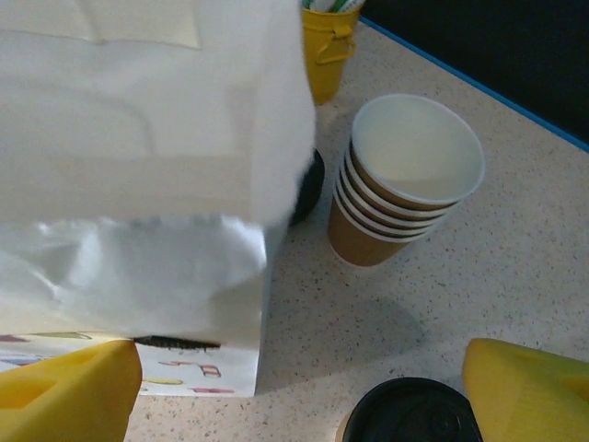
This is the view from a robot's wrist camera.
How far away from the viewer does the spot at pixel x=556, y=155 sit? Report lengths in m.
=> approximately 0.440 m
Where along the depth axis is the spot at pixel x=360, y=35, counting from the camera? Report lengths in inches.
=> approximately 20.0 in
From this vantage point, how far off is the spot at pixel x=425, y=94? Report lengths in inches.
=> approximately 18.3 in
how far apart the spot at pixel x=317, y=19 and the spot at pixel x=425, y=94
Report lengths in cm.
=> approximately 19.8 cm
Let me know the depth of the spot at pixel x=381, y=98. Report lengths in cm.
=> approximately 24.0 cm
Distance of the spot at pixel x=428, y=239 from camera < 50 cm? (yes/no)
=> yes
